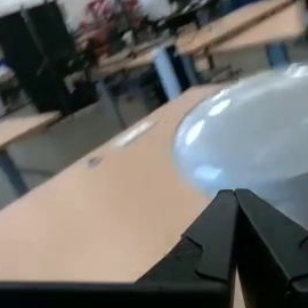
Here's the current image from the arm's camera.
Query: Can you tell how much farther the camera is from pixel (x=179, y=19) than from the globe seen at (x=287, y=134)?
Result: About 3.90 m
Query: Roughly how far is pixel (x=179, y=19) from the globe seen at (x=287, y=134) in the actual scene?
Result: About 4.18 m
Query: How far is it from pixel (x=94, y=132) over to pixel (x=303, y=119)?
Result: About 3.92 m
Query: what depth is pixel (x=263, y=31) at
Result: About 2.36 m
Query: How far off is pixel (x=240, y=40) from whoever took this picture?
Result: About 2.37 m
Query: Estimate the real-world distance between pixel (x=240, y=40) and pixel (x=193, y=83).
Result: About 0.42 m
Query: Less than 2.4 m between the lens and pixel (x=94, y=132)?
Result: Nope
